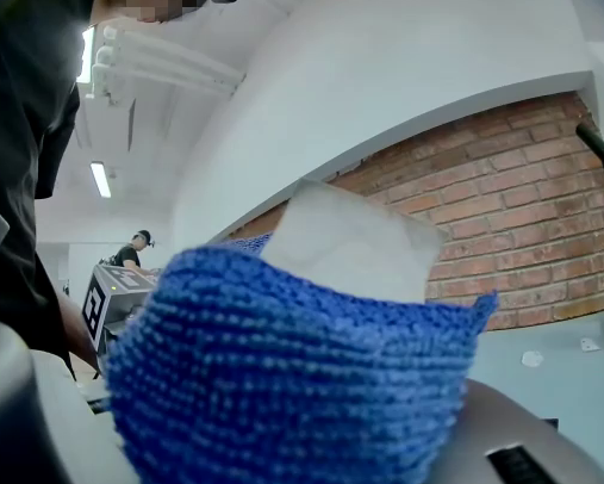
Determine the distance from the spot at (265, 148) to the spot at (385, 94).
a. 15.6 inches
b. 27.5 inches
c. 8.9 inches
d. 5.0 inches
b
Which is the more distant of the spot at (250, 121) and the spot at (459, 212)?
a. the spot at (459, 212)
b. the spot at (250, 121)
b
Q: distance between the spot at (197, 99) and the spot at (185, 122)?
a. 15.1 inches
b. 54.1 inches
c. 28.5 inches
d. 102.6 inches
a
